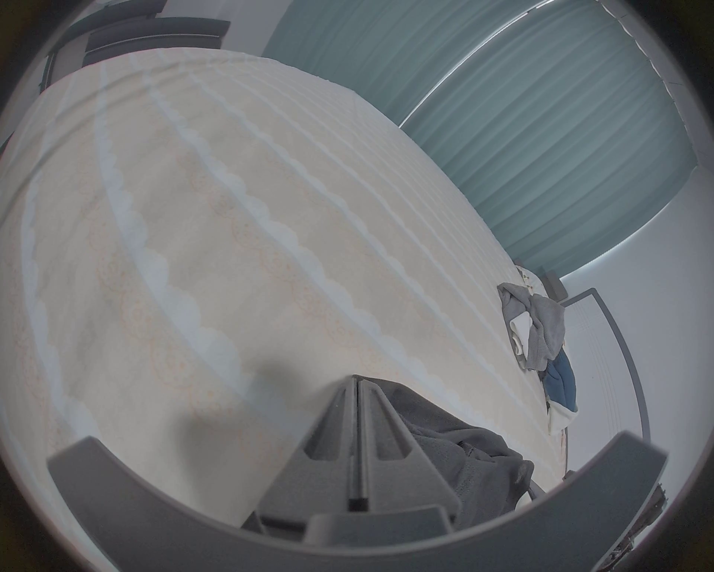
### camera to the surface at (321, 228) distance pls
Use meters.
Roughly 0.151 meters

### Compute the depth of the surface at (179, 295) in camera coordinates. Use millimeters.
Roughly 74 millimeters

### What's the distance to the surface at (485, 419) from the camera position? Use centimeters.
Roughly 16.8 centimeters

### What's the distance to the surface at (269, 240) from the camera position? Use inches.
Roughly 4.7 inches

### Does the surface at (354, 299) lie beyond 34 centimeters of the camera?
No

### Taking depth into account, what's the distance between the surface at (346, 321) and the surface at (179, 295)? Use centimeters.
Roughly 9.7 centimeters

